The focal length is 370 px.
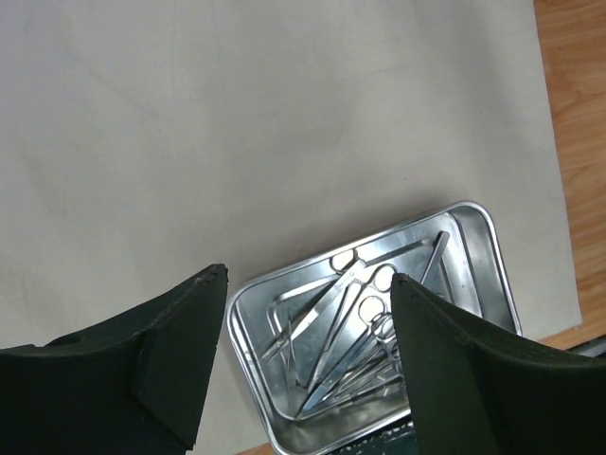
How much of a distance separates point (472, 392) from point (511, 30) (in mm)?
393

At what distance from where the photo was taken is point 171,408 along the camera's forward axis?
0.093 meters

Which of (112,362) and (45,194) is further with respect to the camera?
(45,194)

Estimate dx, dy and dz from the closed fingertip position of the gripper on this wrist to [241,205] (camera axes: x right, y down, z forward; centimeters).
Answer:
(-5.6, -4.0, 16.7)

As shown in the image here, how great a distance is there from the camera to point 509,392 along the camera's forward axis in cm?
6.0

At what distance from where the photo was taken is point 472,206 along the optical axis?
31.7 centimetres

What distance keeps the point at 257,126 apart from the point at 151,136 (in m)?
0.086

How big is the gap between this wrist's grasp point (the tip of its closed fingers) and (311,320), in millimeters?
198

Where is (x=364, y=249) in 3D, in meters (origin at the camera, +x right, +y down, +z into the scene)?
(0.051, 0.017, 0.341)

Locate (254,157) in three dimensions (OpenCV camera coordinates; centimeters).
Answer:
(-4.7, -6.2, 31.5)

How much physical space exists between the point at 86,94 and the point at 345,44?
0.217 metres

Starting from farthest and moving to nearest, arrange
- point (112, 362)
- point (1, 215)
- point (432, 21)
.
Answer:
point (432, 21) → point (1, 215) → point (112, 362)

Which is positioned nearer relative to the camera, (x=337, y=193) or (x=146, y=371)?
(x=146, y=371)

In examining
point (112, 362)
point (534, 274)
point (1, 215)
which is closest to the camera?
point (112, 362)

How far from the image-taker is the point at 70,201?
0.952 feet

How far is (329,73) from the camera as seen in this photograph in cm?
32.2

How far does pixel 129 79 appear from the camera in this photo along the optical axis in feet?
0.957

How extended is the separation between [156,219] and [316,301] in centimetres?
15.5

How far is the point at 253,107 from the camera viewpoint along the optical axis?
12.28 inches

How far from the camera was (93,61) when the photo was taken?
285mm

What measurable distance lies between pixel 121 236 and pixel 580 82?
0.465m

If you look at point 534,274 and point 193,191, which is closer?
point 193,191

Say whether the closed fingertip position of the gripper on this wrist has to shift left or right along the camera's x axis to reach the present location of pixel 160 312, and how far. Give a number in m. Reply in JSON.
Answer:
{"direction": "left", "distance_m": 0.037}

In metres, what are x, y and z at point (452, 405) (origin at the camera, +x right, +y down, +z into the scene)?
(0.033, 0.040, 0.084)

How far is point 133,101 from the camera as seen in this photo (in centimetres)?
29.3

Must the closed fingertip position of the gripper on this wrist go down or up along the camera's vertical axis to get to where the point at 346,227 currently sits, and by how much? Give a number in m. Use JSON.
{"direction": "up", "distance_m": 0.022}

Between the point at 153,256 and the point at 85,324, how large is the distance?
0.255ft
